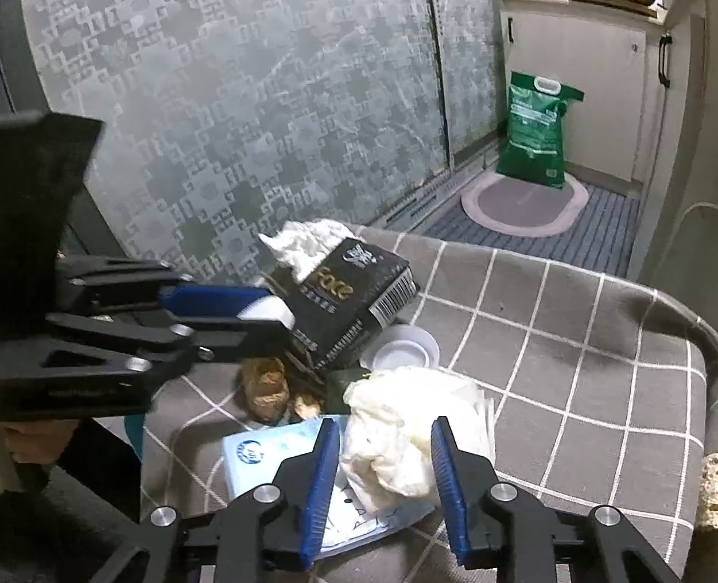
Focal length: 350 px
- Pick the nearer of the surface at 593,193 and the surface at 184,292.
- From the camera's viewpoint, the closer of the surface at 593,193 and the surface at 184,292 is the surface at 184,292.
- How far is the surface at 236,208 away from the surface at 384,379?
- The distance from the surface at 236,208 to the surface at 384,379 is 534 mm.
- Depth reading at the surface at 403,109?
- The surface at 403,109 has a depth from the camera of 802 mm.
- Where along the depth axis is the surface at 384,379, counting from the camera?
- From the lens, the surface at 384,379 is about 136 mm away.
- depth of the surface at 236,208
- The camera sees the surface at 236,208 at a depth of 584 mm.
